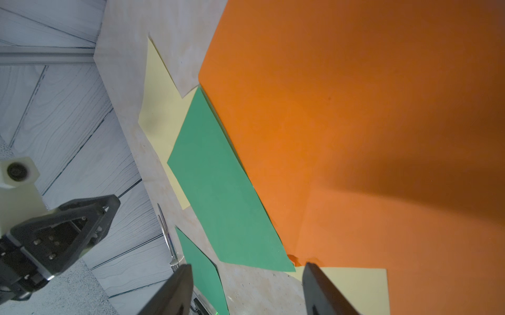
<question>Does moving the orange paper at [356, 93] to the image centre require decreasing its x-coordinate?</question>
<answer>yes</answer>
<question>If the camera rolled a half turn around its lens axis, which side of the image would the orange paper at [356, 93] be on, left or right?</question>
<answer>left</answer>
